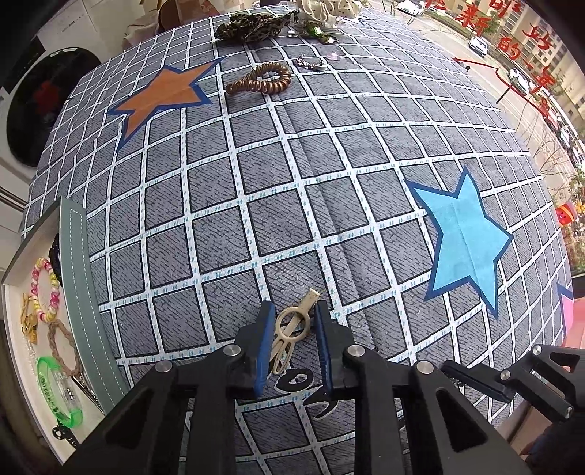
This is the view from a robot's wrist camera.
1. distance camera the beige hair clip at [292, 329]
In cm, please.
12.7 cm
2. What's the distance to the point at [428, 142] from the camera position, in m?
0.166 m
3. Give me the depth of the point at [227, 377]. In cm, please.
6.7 cm
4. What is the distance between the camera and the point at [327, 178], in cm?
15.1 cm
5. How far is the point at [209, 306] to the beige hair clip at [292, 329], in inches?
2.1 in
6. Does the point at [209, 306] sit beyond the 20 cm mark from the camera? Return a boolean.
False
